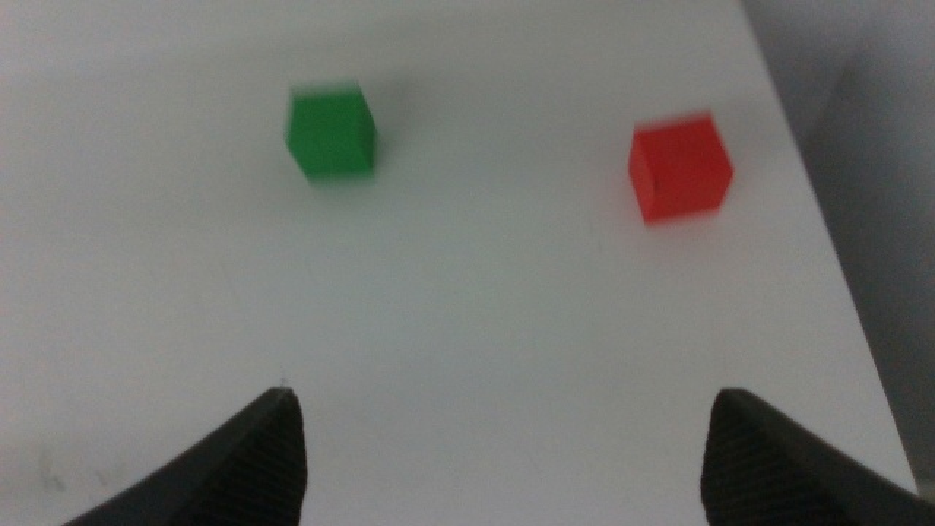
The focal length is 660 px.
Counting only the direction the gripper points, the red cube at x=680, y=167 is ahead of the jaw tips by 32.6cm.
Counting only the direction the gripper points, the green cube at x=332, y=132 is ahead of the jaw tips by 38.6cm.
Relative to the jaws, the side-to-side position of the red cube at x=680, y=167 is 13.1cm to the right.
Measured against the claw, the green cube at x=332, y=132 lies left.
